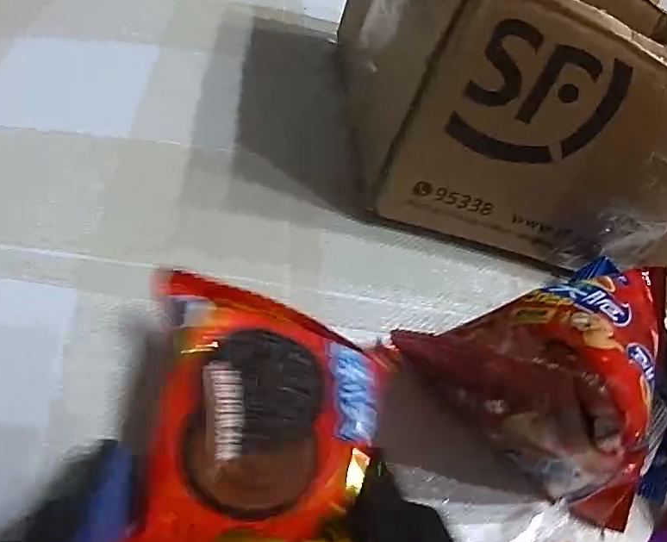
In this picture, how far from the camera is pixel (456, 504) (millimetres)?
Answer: 147 mm from the camera.
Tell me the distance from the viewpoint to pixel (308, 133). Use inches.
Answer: I'd say 9.6 in.
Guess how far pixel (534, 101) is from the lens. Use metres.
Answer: Depth: 0.169 m.
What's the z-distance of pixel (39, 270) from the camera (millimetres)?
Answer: 157 mm or so.
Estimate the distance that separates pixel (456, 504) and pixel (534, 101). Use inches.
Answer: Straight line: 5.3 in.
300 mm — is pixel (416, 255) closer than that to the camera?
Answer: Yes
